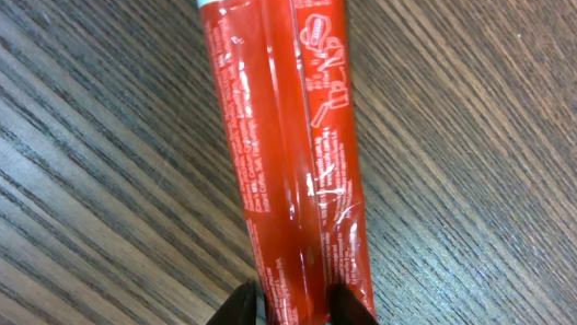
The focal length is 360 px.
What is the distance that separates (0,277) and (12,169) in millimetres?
30

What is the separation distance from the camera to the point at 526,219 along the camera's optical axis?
9.4cm

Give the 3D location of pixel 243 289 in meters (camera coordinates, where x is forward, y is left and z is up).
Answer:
(0.086, 0.011, -0.031)

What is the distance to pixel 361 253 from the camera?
0.289 ft

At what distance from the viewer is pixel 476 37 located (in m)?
0.08

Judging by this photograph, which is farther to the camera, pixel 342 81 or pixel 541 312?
pixel 541 312

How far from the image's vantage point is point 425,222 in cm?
9.3

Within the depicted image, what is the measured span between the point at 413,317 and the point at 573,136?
0.06 metres

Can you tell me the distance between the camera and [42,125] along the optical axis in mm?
84

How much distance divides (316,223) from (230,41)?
4.4 centimetres

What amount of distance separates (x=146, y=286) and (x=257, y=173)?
47 millimetres

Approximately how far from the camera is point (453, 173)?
0.295 ft

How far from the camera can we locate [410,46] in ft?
0.27

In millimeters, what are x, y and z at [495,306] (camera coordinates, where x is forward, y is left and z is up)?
(99, -60, -42)

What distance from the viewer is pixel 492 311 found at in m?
0.10

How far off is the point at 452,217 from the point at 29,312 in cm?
11.7

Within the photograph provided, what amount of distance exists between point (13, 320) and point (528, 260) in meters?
0.14

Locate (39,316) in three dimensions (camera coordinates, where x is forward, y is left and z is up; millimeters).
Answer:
(96, 68, -42)

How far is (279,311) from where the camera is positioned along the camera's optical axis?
0.276 feet
